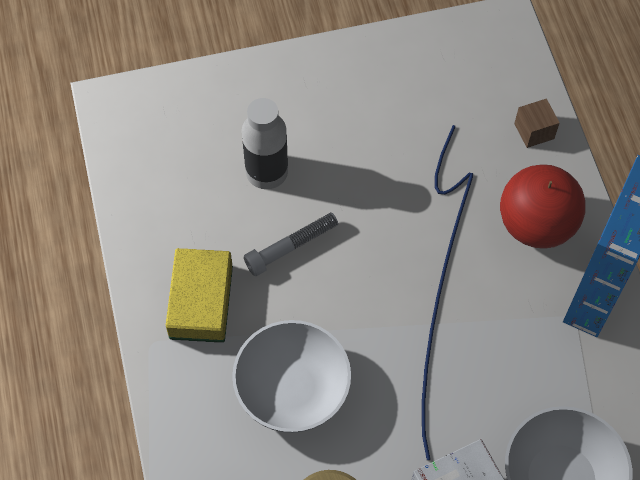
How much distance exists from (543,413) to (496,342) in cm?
9.8

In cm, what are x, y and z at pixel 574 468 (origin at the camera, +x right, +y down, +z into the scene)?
(23.6, 21.2, 115.3)

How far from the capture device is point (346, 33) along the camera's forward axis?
54.39 inches

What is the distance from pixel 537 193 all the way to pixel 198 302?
1.129 feet

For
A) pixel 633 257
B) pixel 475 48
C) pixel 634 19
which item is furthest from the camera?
pixel 634 19

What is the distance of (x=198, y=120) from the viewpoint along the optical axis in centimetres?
132.9

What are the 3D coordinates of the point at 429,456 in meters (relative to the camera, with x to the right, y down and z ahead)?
(0.102, 0.202, 1.159)

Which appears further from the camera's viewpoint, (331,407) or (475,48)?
(475,48)

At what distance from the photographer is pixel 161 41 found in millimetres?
2349

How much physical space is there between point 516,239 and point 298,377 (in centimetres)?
25.8

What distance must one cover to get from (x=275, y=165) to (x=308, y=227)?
0.071 m

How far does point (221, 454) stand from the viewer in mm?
1162

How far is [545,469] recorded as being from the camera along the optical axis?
1.153 meters

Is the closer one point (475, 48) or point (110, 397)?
point (475, 48)

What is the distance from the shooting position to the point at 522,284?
124.3 centimetres

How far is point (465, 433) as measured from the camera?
1172 millimetres

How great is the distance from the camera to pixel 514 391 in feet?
3.909
